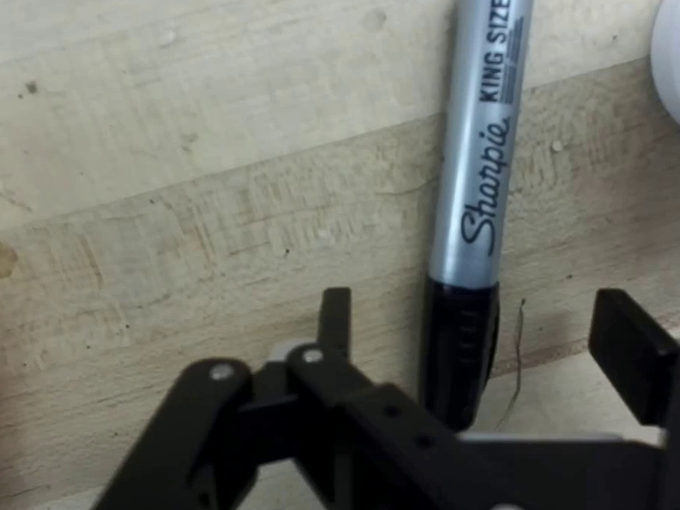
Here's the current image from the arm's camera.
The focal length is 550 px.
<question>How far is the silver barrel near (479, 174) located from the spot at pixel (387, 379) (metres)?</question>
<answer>I'd say 0.079 m.</answer>
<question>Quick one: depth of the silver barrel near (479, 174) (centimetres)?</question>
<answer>Estimated at 15.5 cm.</answer>
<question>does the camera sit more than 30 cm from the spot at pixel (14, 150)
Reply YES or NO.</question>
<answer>NO</answer>
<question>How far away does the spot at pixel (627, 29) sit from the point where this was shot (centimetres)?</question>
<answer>About 16.7 cm.</answer>
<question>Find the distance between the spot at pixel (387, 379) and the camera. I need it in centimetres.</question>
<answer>Estimated at 19.1 cm.</answer>
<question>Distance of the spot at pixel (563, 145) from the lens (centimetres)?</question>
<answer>About 17.4 cm.</answer>
